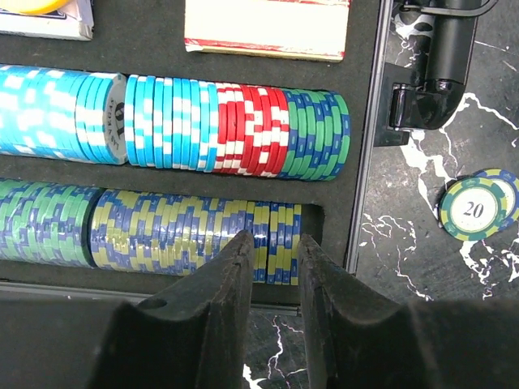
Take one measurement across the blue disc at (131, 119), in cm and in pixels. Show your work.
Real size ≈ 3.6 cm
Opposite edges: (131, 75), (131, 164)
Size in the image = 164 - 75 = 89 px
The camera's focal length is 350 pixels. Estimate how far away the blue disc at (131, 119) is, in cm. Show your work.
Depth = focal length · real size / size in the image = 350 · 3.6 / 89 = 14.2 cm
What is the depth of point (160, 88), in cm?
14.2
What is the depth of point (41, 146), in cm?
14.5
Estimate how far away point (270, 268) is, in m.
0.156
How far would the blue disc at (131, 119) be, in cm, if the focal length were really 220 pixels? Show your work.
Depth = focal length · real size / size in the image = 220 · 3.6 / 89 = 8.9 cm
